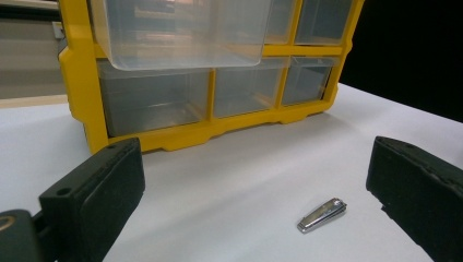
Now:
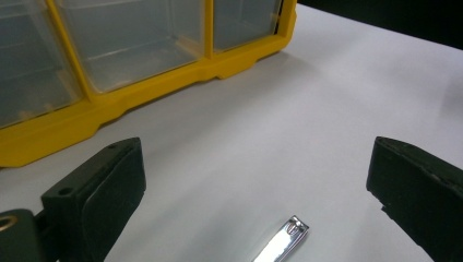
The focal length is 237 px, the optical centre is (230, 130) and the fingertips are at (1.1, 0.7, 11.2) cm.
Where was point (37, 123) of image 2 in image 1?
[179, 128]
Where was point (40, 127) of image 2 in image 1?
[182, 130]
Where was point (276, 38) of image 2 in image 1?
[322, 102]
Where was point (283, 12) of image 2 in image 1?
[328, 85]
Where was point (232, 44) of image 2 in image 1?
[291, 102]
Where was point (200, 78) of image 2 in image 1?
[270, 120]
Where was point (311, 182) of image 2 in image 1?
[348, 187]
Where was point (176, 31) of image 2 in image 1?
[254, 90]
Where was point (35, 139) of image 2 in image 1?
[178, 137]
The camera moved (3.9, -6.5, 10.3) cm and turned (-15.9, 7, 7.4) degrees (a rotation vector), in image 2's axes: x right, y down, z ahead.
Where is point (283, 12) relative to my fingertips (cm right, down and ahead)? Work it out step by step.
Same point in image 1: (328, 85)
Lens distortion: small
Corrected for the turn = (328, 85) rotated by (15.9, -7, -7.4) degrees = (292, 3)
Parallax in x = 292 - 283 = 9 px, too small to triangulate
Estimated depth: about 29.5 cm
Right of the camera = (x - centre x) * depth / focal length = (283 - 230) * 29.5 / 237 = 6.6 cm
Down from the camera = (y - centre y) * depth / focal length = (12 - 130) * 29.5 / 237 = -14.7 cm
Offset = (right, down, depth) - fingertips = (6.6, -14.7, 29.5) - (1.1, 0.7, 11.2) = (5.5, -15.4, 18.3) cm
Between the fingers? no
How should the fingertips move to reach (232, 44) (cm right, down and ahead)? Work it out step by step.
Same point in image 1: (291, 102)
Lens distortion: small
Corrected for the turn = (291, 102) rotated by (15.9, -7, -7.4) degrees = (256, 26)
Parallax in x = 256 - 232 = 24 px
Pixels from centre = 256 - 230 = 26 px
Depth = (focal length * move right - pixels from centre * move ahead) / parallax = (237 * 3.9 - 26 * 10.3) / 24 = (924.3 - 267.8) / 24 = 656.5 / 24 = 27.4 cm
Right of the camera = (x - centre x) * depth / focal length = (232 - 230) * 27.4 / 237 = 0.2 cm
Down from the camera = (y - centre y) * depth / focal length = (44 - 130) * 27.4 / 237 = -9.9 cm
Offset = (right, down, depth) - fingertips = (0.2, -9.9, 27.4) - (1.1, 0.7, 11.2) = (-0.9, -10.6, 16.2) cm
Between the fingers? no
